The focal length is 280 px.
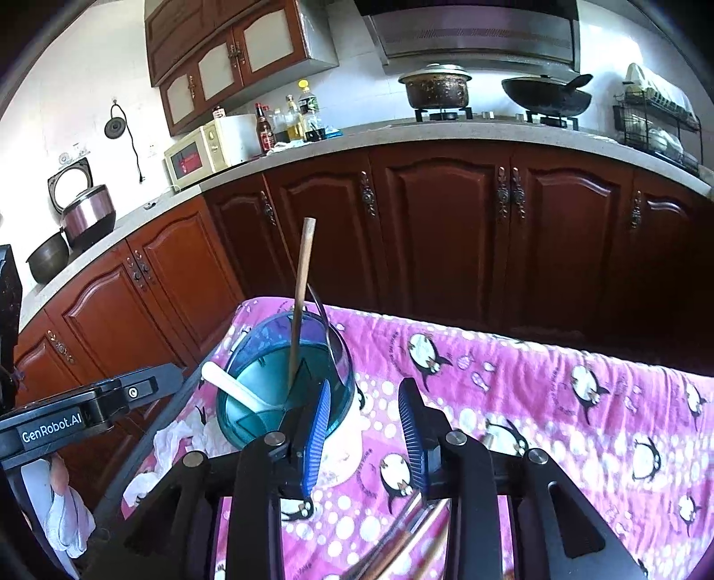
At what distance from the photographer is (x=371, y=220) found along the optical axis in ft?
2.761

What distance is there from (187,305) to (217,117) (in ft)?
3.141

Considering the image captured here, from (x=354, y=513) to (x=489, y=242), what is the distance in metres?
0.769

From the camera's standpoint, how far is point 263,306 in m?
0.443

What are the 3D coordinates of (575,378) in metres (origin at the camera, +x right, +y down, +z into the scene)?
(0.227, 0.065, 0.219)

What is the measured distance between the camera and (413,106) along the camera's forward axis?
0.740 meters

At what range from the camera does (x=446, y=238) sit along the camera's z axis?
0.789m

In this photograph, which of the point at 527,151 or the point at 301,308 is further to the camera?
the point at 527,151

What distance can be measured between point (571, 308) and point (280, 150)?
1.159m

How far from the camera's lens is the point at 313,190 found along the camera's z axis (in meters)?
0.842

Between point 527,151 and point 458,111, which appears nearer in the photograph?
point 527,151

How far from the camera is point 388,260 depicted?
921 millimetres

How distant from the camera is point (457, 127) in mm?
549

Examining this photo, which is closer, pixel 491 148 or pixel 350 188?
pixel 491 148

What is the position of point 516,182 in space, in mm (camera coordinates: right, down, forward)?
(422, -362, 588)

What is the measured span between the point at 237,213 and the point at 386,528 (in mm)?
1169

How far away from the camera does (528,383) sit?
24.5 cm
